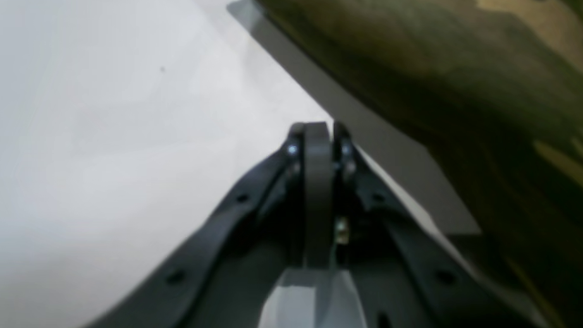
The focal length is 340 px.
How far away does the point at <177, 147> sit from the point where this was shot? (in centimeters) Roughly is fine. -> approximately 12 centimeters
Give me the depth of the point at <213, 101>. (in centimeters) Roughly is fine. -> approximately 13 centimeters
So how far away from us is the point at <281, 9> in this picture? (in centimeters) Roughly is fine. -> approximately 12 centimeters
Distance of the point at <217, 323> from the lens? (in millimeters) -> approximately 67 millimeters
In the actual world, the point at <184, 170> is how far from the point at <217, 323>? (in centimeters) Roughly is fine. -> approximately 7 centimeters
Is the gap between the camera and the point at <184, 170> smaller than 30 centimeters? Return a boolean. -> true
